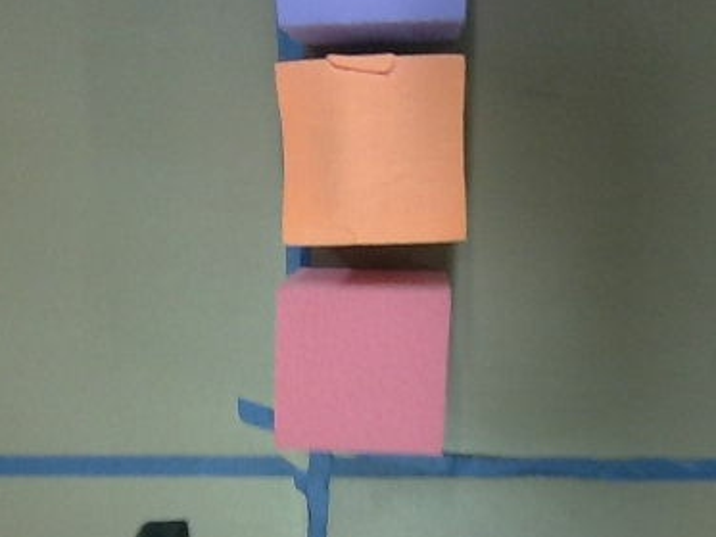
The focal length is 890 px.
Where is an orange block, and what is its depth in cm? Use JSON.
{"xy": [371, 119], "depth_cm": 29.8}
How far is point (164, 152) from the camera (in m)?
0.356
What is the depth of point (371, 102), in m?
0.297
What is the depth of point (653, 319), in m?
0.355
